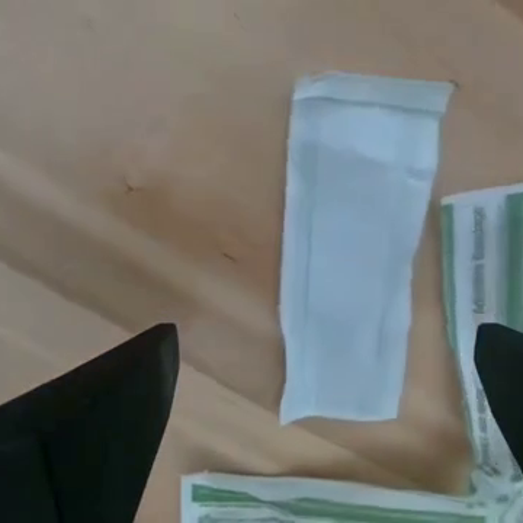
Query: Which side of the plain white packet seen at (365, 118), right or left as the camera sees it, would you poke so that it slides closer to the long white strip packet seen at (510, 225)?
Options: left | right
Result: left
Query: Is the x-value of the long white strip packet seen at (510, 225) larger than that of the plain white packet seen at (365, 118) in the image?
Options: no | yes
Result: yes
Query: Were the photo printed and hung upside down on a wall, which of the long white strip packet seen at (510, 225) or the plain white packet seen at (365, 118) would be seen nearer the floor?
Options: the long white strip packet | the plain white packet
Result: the plain white packet
